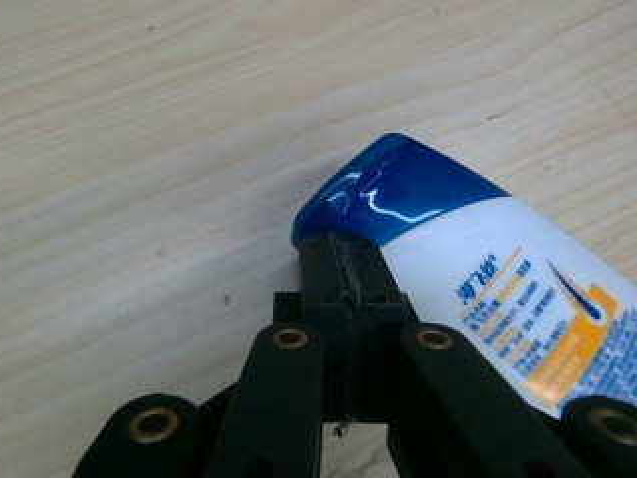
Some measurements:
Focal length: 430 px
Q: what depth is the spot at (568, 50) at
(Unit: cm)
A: 17.3 cm.
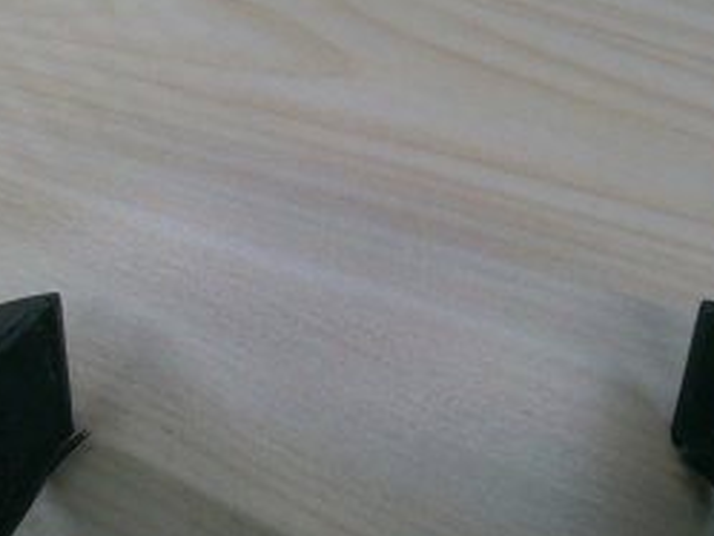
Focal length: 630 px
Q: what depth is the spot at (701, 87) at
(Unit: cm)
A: 15.1 cm.
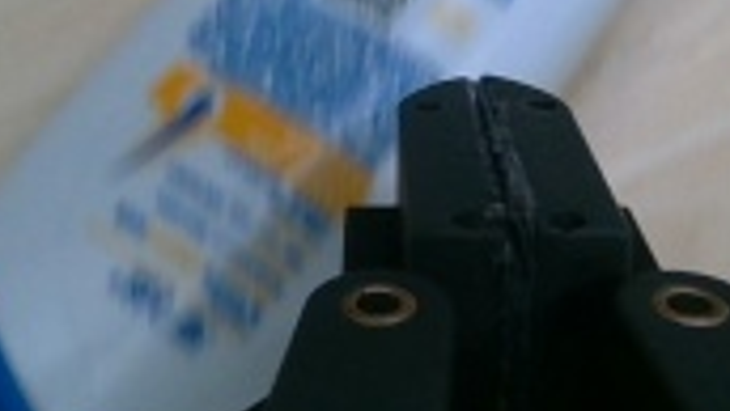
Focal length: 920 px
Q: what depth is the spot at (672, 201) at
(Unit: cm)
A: 15.9 cm.
